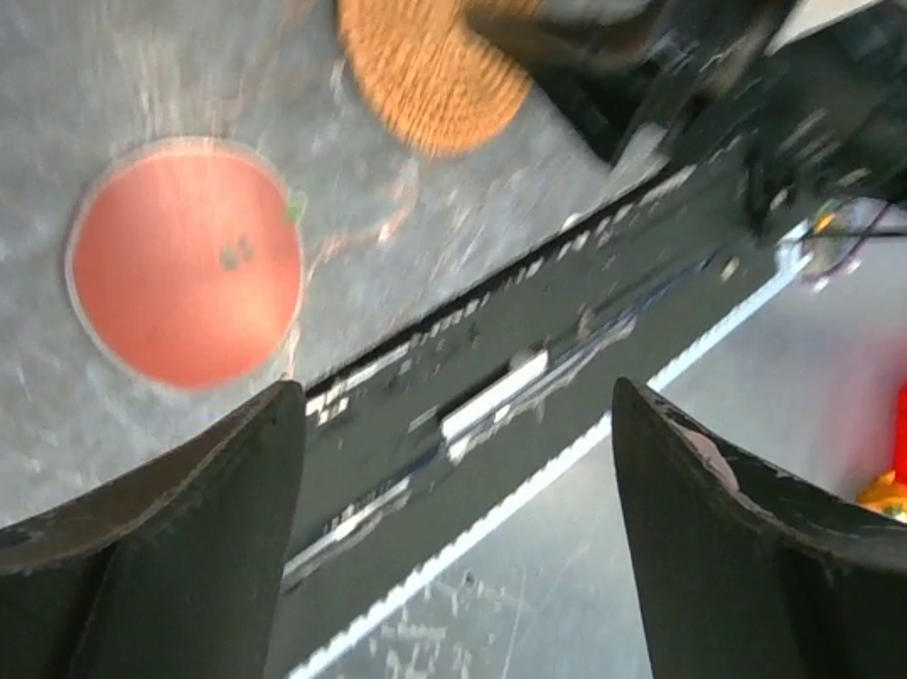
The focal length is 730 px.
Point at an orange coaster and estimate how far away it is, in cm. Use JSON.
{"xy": [182, 255], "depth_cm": 24.4}
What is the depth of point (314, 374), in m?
0.29
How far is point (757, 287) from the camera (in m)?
0.50
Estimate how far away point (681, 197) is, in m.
0.42
